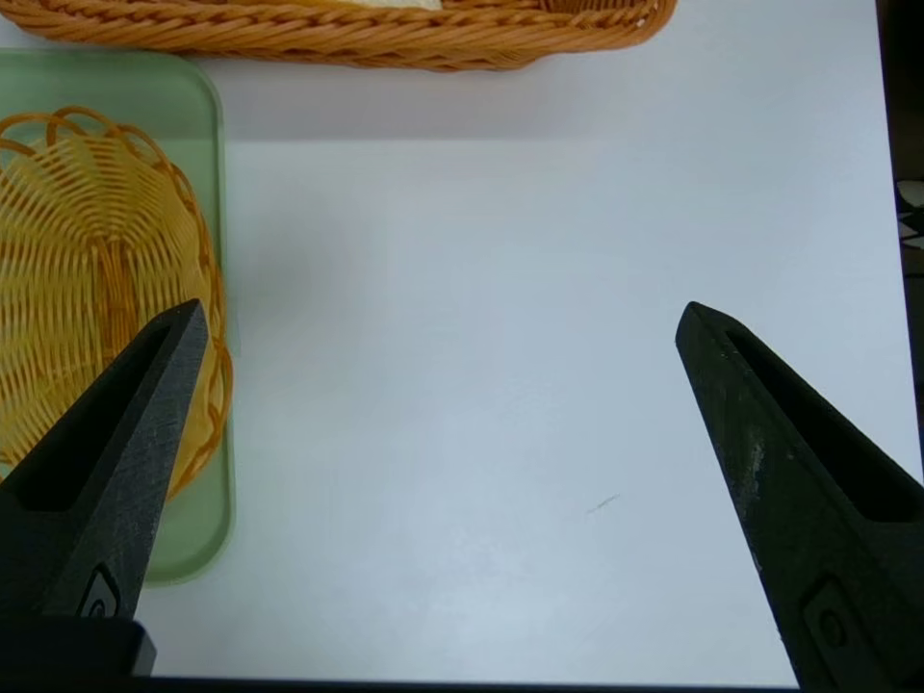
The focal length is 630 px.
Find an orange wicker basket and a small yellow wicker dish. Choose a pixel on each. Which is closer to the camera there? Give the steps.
Orange wicker basket: pixel (485, 35), depth ≈ 26.2 cm
Small yellow wicker dish: pixel (88, 253), depth ≈ 30.2 cm
Compare the depths: 26.2 < 30.2
Answer: orange wicker basket
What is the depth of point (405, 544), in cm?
32.3
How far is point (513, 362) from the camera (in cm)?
33.9
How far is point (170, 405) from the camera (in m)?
0.101
